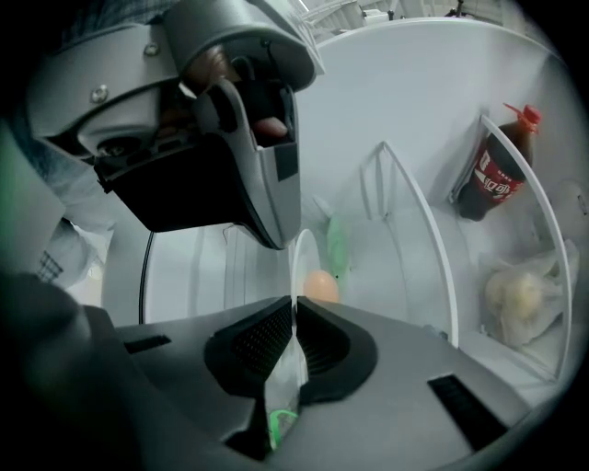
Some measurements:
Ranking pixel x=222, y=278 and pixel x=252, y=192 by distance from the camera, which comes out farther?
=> Pixel x=222, y=278
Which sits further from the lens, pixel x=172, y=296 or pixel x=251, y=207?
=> Pixel x=172, y=296
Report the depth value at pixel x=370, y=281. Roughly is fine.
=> 35 centimeters
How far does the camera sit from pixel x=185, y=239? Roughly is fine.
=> 19 centimeters
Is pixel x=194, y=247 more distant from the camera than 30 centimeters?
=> No
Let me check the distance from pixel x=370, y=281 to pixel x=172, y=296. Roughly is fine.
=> 44 centimeters
